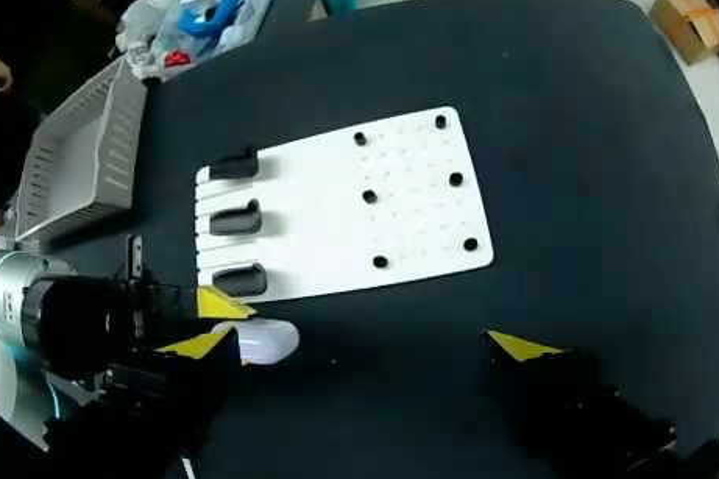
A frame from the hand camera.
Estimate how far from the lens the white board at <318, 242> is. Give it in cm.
Around 30.7 cm.
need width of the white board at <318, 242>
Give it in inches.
Probably around 6.1 in.
